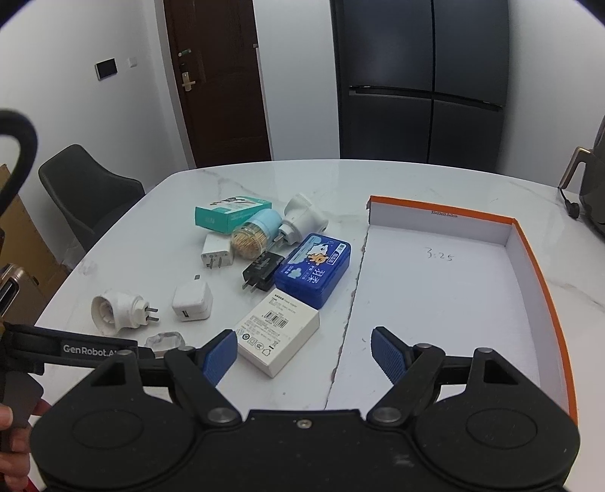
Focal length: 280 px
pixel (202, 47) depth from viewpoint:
1699 millimeters
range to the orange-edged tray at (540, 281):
249 millimeters
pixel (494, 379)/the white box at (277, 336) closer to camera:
Pixel (494, 379)
